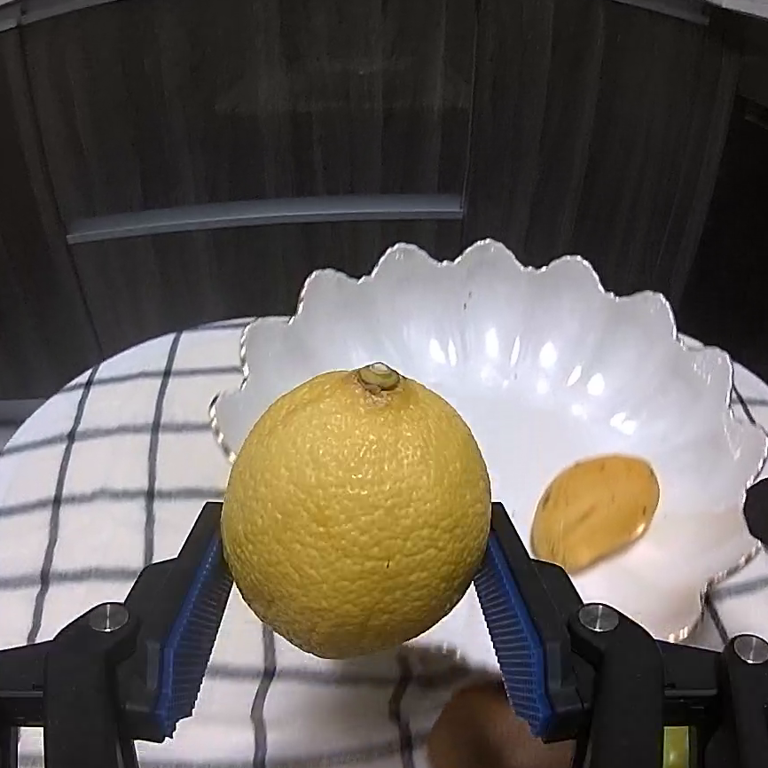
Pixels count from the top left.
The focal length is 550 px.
- Cutting a strip off one side of this photo to lose the yellow lemon but keep the kiwi, which side should I cut, right or left?
- left
- Scanning the image column by column from right to left, which do you reach first, the kiwi or the yellow lemon?
- the kiwi
- If objects were handed over in order from the top of the image to the bottom, which of the kiwi or the yellow lemon would be handed over last?
- the kiwi
